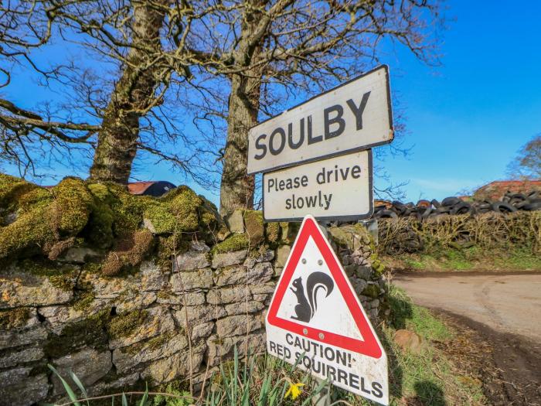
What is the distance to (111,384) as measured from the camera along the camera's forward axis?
2008 mm

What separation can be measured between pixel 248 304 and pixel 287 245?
69 cm

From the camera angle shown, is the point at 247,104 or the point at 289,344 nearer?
the point at 289,344

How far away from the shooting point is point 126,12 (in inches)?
198

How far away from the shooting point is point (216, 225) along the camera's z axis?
8.66 feet

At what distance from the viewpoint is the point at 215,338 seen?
2.48 m

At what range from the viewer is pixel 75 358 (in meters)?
1.90

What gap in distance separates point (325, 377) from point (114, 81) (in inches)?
235

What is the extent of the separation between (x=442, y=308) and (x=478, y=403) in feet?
10.6

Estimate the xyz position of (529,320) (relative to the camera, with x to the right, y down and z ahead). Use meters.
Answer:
(4.17, 1.89, 4.70)

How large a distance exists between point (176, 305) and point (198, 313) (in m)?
0.20

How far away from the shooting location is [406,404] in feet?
8.65

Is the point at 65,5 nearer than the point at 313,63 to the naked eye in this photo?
Yes

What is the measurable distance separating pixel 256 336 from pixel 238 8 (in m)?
5.17

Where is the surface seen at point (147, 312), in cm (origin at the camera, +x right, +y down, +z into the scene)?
(-92, 82, 218)

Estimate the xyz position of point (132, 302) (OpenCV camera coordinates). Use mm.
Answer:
(-1006, 727, 2133)

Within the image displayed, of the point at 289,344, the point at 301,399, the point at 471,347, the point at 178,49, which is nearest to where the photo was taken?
the point at 289,344

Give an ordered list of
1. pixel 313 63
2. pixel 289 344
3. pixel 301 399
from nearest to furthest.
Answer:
pixel 289 344 → pixel 301 399 → pixel 313 63

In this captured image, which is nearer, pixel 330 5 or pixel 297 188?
pixel 297 188

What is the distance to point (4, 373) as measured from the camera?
1707 millimetres

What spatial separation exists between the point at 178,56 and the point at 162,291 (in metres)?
4.03

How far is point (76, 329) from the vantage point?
1924 millimetres

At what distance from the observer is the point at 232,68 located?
5.39 meters
